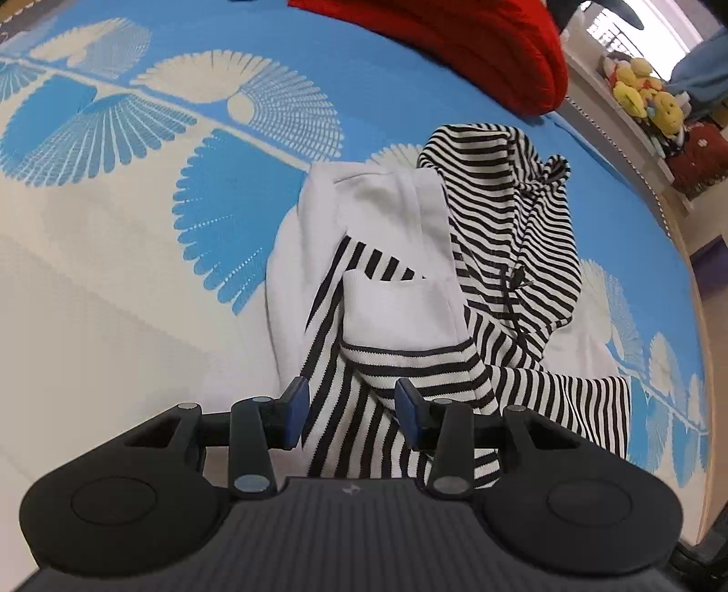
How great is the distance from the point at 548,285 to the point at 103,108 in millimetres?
542

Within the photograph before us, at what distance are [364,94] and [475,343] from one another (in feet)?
1.110

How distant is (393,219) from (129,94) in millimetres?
328

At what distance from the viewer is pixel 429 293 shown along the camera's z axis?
0.902 ft

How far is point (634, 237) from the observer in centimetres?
60.0

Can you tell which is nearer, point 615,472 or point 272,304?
point 615,472

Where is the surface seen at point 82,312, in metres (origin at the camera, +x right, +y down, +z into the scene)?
(-0.200, 0.008, 0.183)

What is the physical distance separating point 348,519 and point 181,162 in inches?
12.00

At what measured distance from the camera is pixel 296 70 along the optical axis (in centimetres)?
35.9

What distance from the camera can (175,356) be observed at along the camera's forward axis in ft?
0.666

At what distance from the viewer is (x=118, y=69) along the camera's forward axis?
10.31 inches

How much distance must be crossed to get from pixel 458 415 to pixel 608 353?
412 mm

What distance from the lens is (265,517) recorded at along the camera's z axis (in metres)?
0.049

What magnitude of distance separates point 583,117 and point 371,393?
3.684 ft

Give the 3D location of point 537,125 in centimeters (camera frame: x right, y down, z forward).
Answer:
(38.4, -38.0, 58.3)

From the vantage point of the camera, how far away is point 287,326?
22.4 cm

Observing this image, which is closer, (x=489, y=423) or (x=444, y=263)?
(x=489, y=423)

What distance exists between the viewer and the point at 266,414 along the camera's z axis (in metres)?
0.095

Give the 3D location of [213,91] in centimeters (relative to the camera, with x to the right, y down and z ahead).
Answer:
(-16.3, -23.4, 29.8)

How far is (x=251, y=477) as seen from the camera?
6.1 centimetres

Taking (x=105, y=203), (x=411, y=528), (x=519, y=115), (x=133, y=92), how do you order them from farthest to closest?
(x=519, y=115) → (x=133, y=92) → (x=105, y=203) → (x=411, y=528)

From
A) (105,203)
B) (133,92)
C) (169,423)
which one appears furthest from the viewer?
(133,92)

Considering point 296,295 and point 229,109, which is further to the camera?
point 229,109
